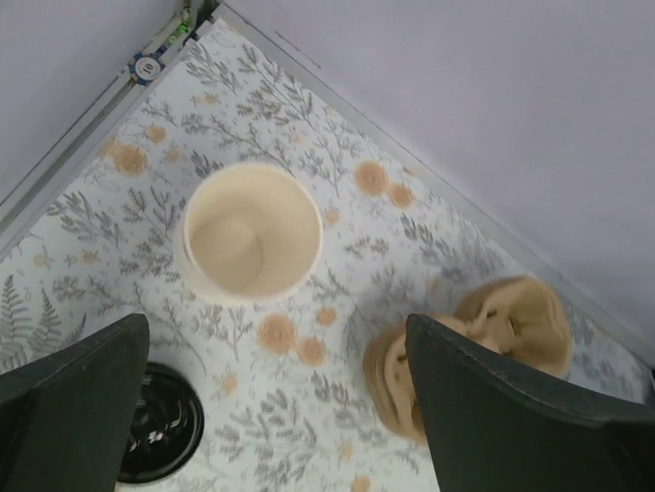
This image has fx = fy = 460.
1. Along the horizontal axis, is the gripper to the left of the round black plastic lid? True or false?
False
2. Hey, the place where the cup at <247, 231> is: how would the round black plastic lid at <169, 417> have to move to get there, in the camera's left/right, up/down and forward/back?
Right 59 millimeters; up 148 millimeters; forward 40 millimeters
